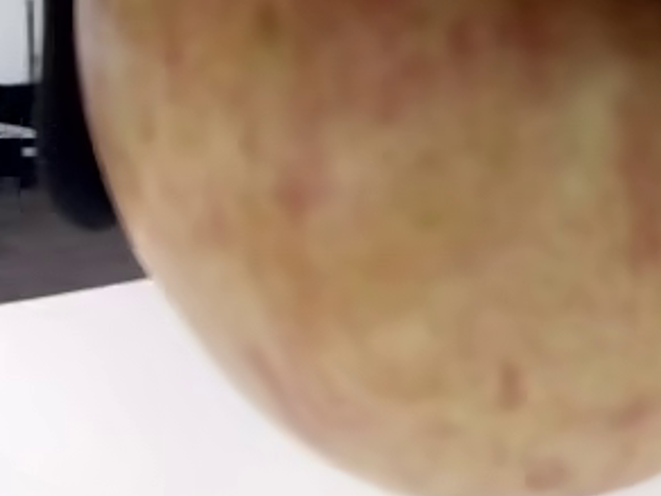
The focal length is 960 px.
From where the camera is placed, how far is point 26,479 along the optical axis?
375 millimetres

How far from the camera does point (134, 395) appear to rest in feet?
1.571

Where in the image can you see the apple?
(440, 116)

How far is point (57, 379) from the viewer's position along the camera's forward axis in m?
0.496

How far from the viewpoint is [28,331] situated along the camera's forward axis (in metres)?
0.583

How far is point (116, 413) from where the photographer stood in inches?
17.99

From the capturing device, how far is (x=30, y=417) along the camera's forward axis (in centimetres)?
44.3
